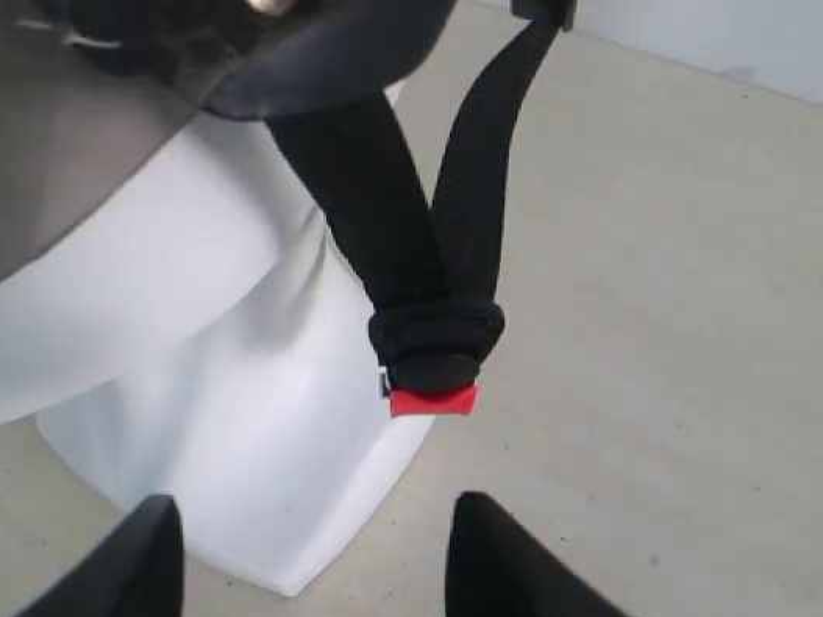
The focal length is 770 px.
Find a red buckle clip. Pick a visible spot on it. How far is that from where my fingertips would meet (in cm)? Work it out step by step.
Where the fingertips would meet: pixel (317, 546), depth ≈ 12.0 cm
Red buckle clip: pixel (433, 400), depth ≈ 19.8 cm
Forward = object depth - fingertip depth = 19.8 - 12.0 = 7.8 cm
Right of the fingertips ≈ 2.9 cm
Down from the fingertips ≈ -1.7 cm
Straight-line distance = sqrt(forward^2 + right^2 + down^2) = sqrt(7.8^2 + 2.9^2 + (-1.7)^2) = 8.5 cm
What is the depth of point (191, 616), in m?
0.34
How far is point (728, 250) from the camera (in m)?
0.46
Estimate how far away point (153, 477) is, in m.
0.30
